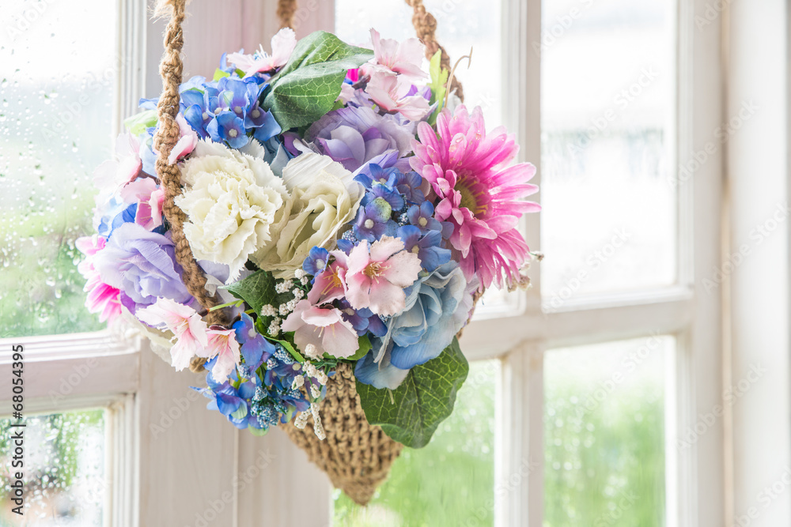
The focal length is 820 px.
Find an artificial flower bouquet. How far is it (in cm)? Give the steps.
Location: (316, 231)
Endpoints: (81, 250), (537, 208)
Apparent size = √((537 − 81)² + (250 − 208)²) = 458 px
Real size ≈ 25.0 cm
Distance from the camera = focal length × real size ÷ apparent size = 820 × 25.0 ÷ 458 = 44.8 cm
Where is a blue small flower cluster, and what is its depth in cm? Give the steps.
Location: (221, 114)
Endpoints: (141, 136), (270, 112)
Apparent size = √((270 − 141)² + (136 − 112)²) = 131 px
Real size ≈ 7.2 cm
Distance from the camera = focal length × real size ÷ apparent size = 820 × 7.2 ÷ 131 = 45.1 cm
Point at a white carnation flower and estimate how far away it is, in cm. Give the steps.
Location: (229, 204)
Endpoints: (223, 145), (234, 280)
Apparent size = √((234 − 223)² + (280 − 145)²) = 135 px
Real size ≈ 7.0 cm
Distance from the camera = focal length × real size ÷ apparent size = 820 × 7.0 ÷ 135 = 42.5 cm
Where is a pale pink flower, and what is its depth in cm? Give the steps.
Location: (478, 191)
Endpoints: (448, 109), (511, 284)
Apparent size = √((511 − 448)² + (284 − 109)²) = 186 px
Real size ≈ 10.5 cm
Distance from the camera = focal length × real size ÷ apparent size = 820 × 10.5 ÷ 186 = 46.3 cm
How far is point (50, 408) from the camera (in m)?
0.55
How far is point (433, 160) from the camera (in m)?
0.45
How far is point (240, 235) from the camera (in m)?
0.42
